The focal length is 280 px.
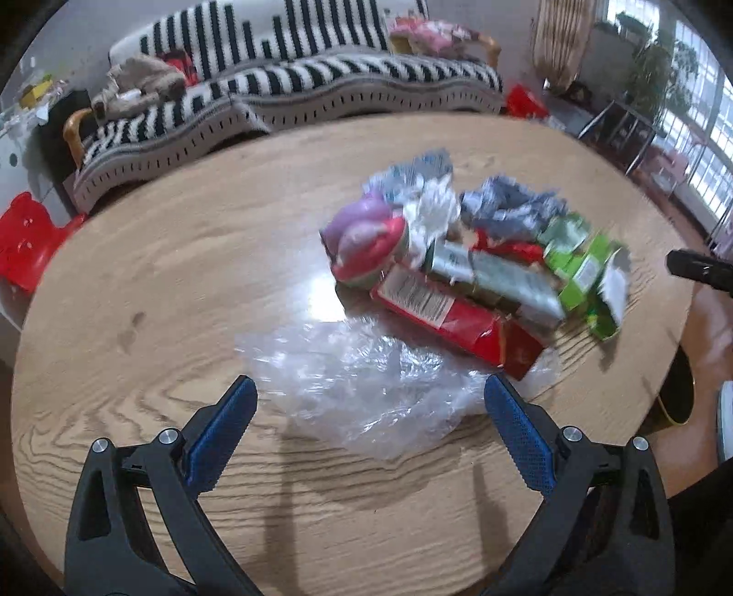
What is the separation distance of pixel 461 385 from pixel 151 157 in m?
0.916

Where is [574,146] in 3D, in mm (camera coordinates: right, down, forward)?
(475, -344, 448)

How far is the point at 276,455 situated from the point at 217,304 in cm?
11.9

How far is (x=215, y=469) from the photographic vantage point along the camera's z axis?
66 millimetres

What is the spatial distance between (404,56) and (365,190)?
99.8 cm

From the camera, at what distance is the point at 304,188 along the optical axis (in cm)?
27.9

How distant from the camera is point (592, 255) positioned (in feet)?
0.601

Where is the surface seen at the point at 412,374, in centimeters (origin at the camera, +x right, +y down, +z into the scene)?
(2.1, 3.7, 13.0)

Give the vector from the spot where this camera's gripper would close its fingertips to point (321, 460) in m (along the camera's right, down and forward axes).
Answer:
(-0.025, 0.055, 0.003)

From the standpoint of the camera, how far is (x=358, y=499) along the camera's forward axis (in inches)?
4.77

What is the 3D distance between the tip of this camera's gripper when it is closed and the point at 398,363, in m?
0.016

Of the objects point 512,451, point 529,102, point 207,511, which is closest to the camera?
point 512,451

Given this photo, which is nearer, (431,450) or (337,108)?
(431,450)

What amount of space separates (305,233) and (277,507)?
208 mm

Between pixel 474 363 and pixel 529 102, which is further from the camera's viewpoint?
pixel 529 102

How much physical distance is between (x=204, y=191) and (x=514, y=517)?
0.422 metres

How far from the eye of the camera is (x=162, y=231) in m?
0.246

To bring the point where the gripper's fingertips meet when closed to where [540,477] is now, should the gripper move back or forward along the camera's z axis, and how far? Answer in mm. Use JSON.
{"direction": "back", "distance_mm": 75}

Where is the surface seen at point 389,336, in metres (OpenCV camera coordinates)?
(0.011, 0.020, 0.142)

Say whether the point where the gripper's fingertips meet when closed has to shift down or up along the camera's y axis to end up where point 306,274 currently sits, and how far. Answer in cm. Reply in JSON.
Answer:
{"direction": "up", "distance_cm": 5.1}

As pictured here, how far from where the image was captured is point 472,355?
0.131 m

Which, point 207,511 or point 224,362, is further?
point 224,362

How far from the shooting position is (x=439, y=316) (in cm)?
13.4

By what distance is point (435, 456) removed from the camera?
135mm

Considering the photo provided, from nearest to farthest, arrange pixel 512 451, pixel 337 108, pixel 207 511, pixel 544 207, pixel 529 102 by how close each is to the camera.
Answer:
pixel 512 451 < pixel 207 511 < pixel 544 207 < pixel 337 108 < pixel 529 102

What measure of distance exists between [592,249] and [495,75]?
114.4 cm

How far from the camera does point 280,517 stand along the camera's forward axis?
0.112 metres
